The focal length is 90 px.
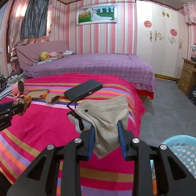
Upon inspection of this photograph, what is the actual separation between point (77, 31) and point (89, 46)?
716 millimetres

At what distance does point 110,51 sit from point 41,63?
204.1 centimetres

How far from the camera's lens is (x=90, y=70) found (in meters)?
1.034

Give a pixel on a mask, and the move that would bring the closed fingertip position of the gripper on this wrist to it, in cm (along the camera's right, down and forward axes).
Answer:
[106,114], offset (-0.1, -1.4, -0.1)

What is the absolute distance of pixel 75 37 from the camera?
2.616m

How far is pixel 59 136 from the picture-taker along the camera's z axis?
19.4cm

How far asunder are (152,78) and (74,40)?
2880 millimetres

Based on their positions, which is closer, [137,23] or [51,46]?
[137,23]

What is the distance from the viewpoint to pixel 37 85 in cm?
47.3

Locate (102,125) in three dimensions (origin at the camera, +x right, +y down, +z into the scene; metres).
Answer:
(0.006, 0.036, 0.117)

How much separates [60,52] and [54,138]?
2.902 meters

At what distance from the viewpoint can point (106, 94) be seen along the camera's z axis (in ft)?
1.118

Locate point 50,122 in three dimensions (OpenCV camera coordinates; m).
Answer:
(-0.138, 0.069, 0.235)

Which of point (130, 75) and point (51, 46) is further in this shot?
point (51, 46)

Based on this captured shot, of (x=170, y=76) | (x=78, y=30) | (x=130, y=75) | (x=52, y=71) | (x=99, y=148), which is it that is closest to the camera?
(x=99, y=148)

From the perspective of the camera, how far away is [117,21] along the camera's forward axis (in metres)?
2.061

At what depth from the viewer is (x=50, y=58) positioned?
1.857 metres

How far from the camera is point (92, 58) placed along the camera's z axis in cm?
146.3
